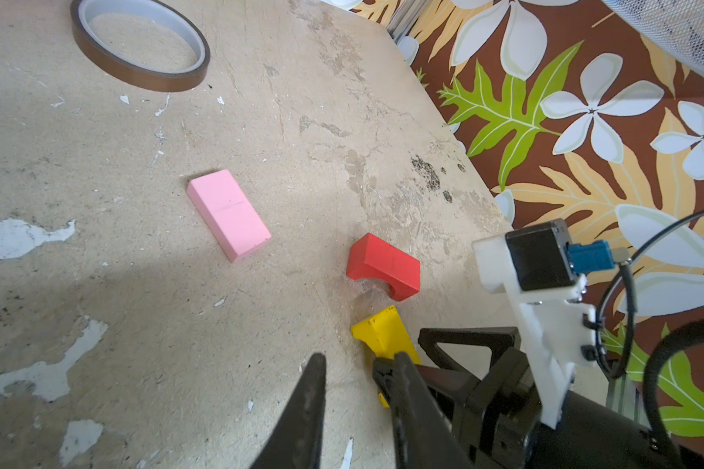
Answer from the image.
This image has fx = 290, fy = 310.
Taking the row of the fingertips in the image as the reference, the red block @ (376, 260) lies above it.
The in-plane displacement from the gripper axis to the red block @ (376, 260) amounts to 1.7 centimeters to the right and 6.1 centimeters down.
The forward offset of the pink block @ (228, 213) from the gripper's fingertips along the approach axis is 12.2 centimeters.
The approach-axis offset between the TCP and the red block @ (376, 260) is 13.8 centimeters.
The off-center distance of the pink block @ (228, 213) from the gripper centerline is 9.0 centimeters to the left.
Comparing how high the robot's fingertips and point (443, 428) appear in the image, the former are higher.
